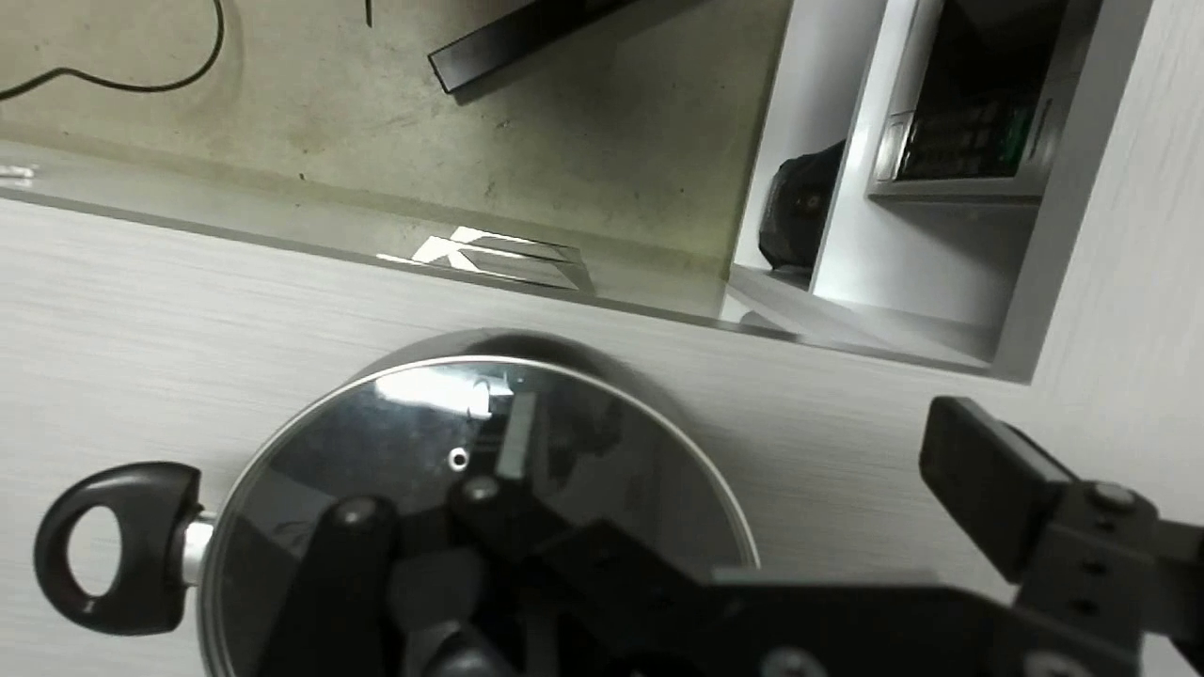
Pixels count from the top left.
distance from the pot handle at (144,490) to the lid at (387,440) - 15.1 centimetres.
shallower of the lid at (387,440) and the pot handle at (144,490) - The lid.
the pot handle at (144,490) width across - 6.8 centimetres.
